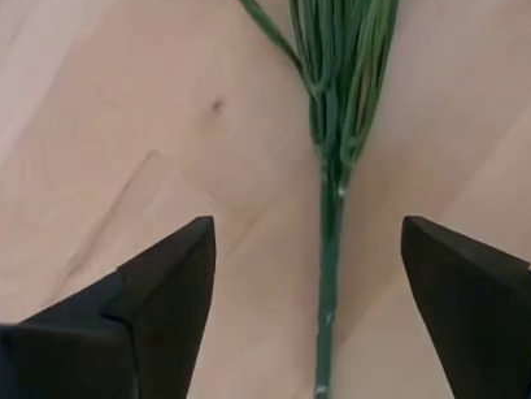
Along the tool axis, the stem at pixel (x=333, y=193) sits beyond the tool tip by 0.031 m.
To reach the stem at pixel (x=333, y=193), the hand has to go right.
